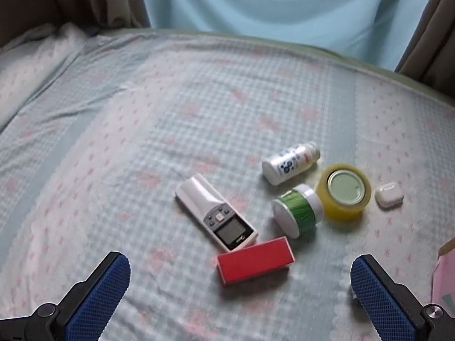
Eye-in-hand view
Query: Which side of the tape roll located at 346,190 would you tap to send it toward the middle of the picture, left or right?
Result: Right
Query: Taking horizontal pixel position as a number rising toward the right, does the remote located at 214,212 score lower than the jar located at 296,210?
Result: Yes
